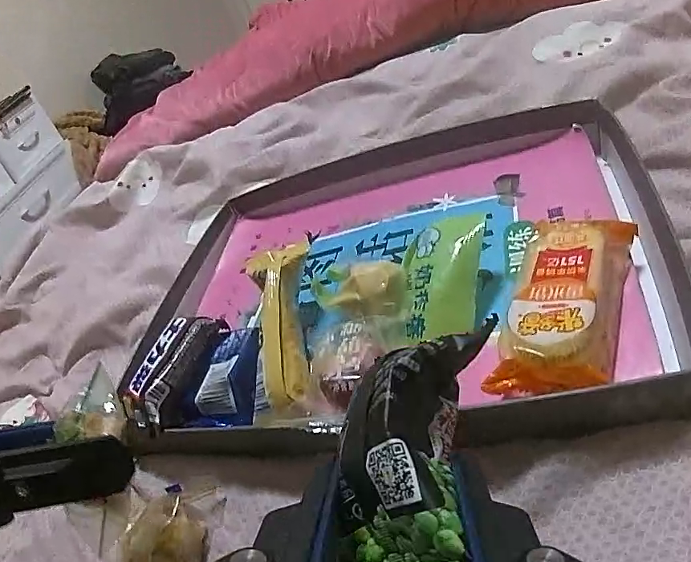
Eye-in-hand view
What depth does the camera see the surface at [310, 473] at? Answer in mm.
The camera is 202 mm from the surface at [310, 473].
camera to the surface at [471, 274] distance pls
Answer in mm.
That's 227 mm.
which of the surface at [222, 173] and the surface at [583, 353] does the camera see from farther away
Looks like the surface at [222, 173].
